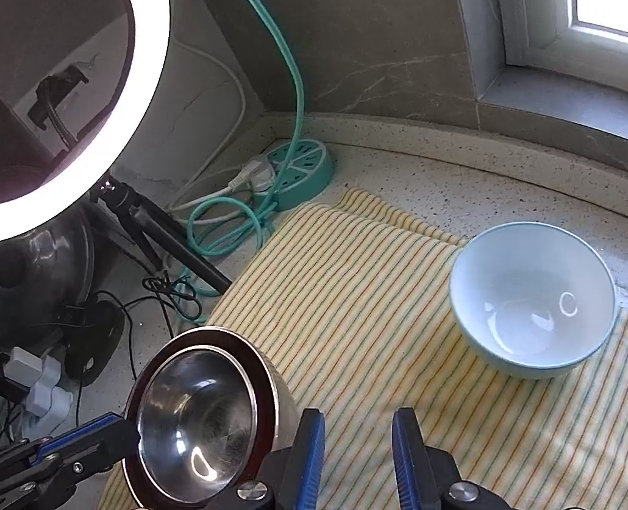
When the pale blue bowl @ (533, 298) and the yellow cloth @ (569, 448) are compared by camera distance, the farther is the pale blue bowl.
Pixel (388, 123) is farther from the camera than pixel (627, 351) by 24.8 centimetres.
Of pixel (325, 356) and pixel (410, 395), the more distant from the viewpoint is pixel (325, 356).
